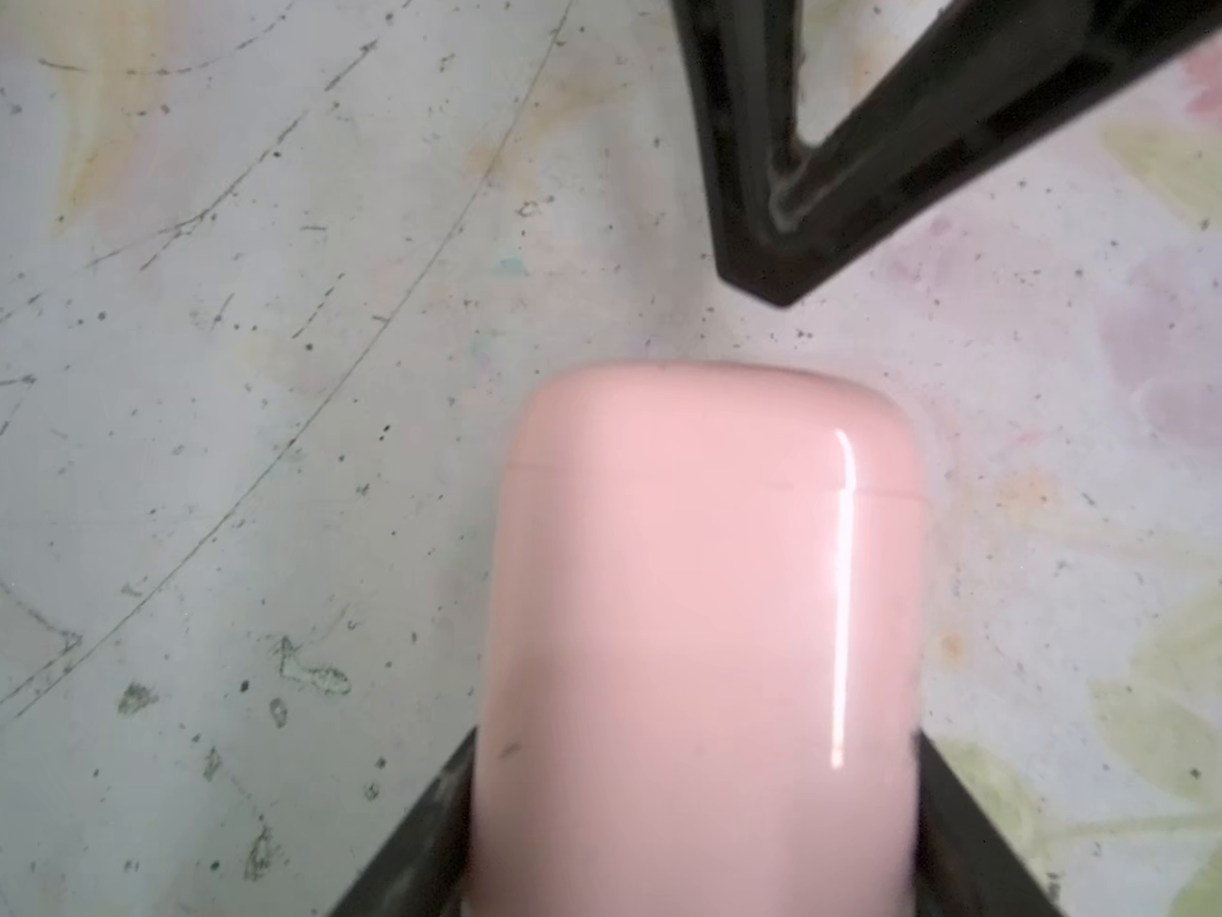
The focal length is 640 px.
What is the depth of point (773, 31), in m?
0.086
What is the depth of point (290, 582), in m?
0.164
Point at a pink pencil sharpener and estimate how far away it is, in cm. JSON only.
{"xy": [693, 810], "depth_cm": 6.8}
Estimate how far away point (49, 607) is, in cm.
17.1
